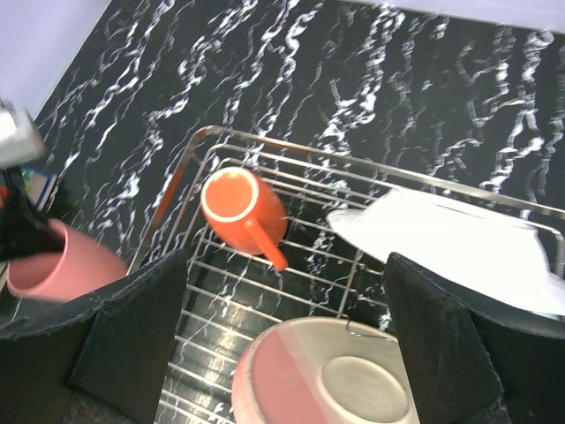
Tool tip moves 29 mm along its heading. Still short of the white plate at x=450, y=234 afterwards? Yes or no?

Yes

What lateral correction lines the TCP up with the orange mug at x=243, y=205 (millimetres)? No need to be exact.

Left: 39 mm

remaining gripper advance to the orange mug at x=243, y=205 (millimetres)? No need to be exact.

Approximately 141 mm

how far is the pink-and-peach plate at x=327, y=375 away from the gripper tips
Report lengths in millimetres. No need to be exact.

Approximately 174 mm

